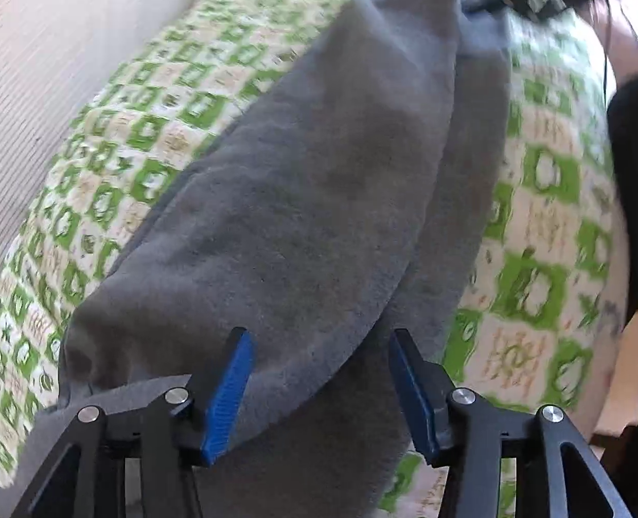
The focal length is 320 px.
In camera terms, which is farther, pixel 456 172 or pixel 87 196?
pixel 87 196

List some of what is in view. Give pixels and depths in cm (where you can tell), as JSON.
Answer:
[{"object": "pants", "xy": [303, 193], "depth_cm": 16.9}, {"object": "green-and-white patterned cover", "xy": [545, 224], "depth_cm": 14.4}, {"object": "pale ribbed bolster", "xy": [15, 86]}]

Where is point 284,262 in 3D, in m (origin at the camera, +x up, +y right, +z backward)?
(-0.002, -0.017, -0.158)

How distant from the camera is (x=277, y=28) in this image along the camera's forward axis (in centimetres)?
25.6

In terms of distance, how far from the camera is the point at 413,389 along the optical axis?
0.084 m

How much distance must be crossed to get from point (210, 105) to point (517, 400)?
290mm

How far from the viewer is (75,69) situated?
28.0 centimetres

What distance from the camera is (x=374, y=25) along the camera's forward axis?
194 millimetres

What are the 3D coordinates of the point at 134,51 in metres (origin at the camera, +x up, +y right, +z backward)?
(0.311, -0.278, -0.345)

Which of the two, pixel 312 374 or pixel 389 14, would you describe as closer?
pixel 312 374

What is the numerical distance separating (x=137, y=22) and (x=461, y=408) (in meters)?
0.562

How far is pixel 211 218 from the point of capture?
0.565 ft

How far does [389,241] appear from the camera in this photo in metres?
0.149

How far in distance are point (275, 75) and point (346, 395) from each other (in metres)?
0.237

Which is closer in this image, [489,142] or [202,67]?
[489,142]

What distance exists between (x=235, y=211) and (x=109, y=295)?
9.3 cm

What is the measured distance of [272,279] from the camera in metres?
0.156

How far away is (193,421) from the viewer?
7.0 cm
